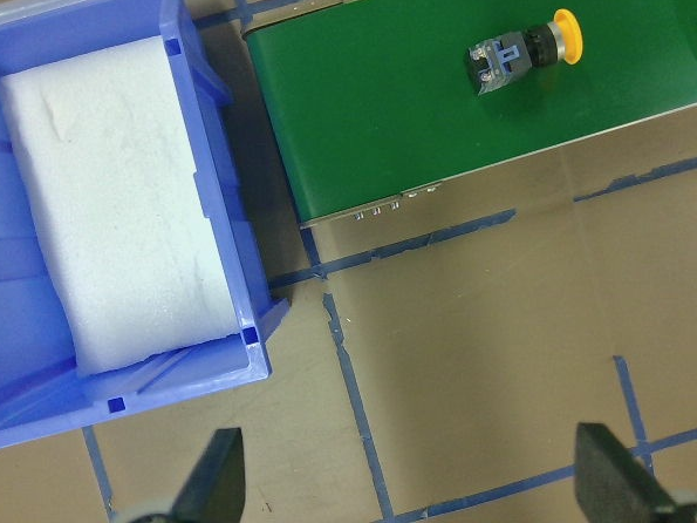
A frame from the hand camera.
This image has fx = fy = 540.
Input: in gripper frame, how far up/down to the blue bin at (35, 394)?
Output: down: 8.2 cm
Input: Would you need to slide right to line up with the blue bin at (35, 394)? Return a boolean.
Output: false
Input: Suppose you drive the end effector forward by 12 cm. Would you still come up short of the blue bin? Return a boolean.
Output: true
